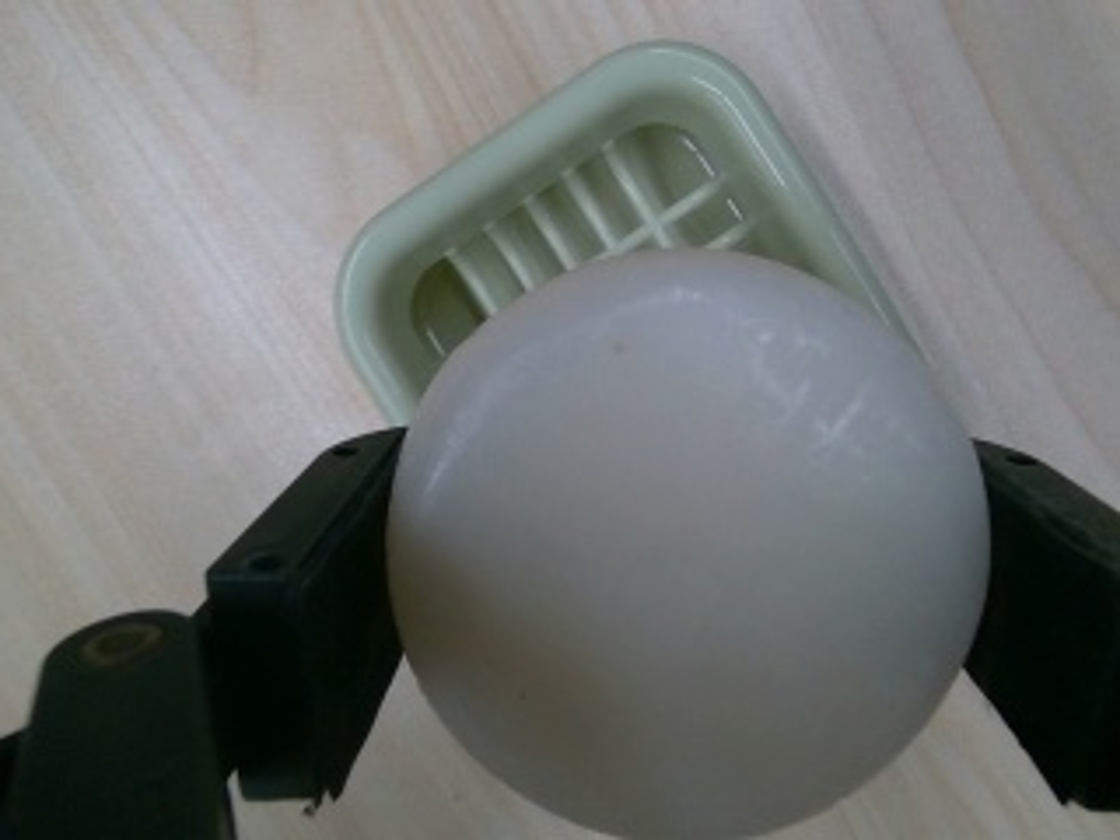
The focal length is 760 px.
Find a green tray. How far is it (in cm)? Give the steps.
Location: (379, 288)
Opposite edges: (345, 264), (814, 180)
Size in the image = sqrt((814 - 345)**2 + (264 - 180)**2) = 476 px
Physical size ~ 7.9 cm
Distance from the camera = focal length * physical size / size in the image = 760 * 7.9 / 476 = 12.6 cm
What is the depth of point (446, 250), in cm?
13.8
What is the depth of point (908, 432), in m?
0.07
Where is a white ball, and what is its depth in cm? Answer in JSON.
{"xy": [684, 544], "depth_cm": 7.3}
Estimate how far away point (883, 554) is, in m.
0.07
